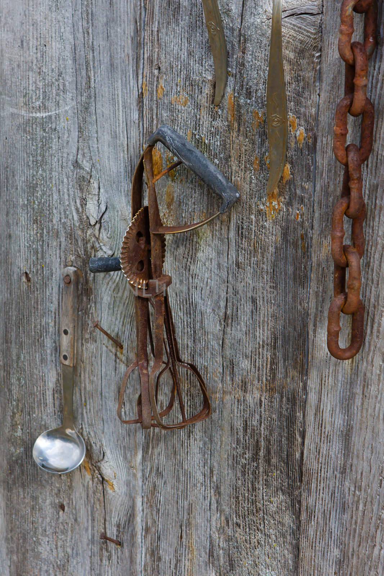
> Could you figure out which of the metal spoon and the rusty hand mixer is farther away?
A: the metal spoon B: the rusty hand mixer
A
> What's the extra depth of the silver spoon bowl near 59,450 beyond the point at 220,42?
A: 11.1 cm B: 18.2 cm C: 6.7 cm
A
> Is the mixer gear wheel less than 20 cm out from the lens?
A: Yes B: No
B
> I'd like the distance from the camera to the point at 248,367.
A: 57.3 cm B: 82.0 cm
A
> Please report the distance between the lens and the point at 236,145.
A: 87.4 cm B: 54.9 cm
B
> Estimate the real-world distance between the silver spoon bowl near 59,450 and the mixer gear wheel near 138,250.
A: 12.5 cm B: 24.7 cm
B
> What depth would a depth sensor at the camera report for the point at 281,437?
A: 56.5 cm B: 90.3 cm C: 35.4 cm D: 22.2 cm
A
